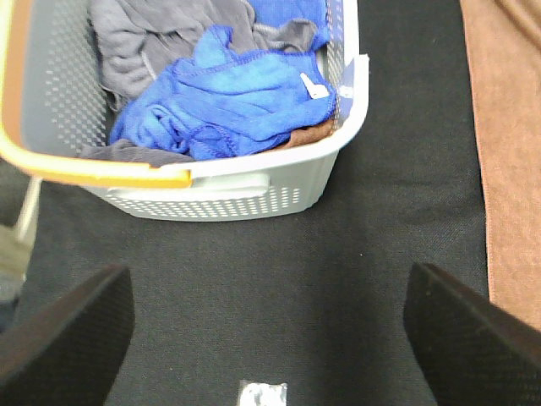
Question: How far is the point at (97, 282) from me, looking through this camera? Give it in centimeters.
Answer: 10.3 cm

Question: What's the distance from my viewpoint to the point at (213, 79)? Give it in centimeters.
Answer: 41.9 cm

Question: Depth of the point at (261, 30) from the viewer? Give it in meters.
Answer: 0.484 m

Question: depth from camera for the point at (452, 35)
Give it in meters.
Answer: 0.528 m

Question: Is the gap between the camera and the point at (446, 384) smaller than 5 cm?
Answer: No

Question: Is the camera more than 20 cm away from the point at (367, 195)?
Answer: Yes

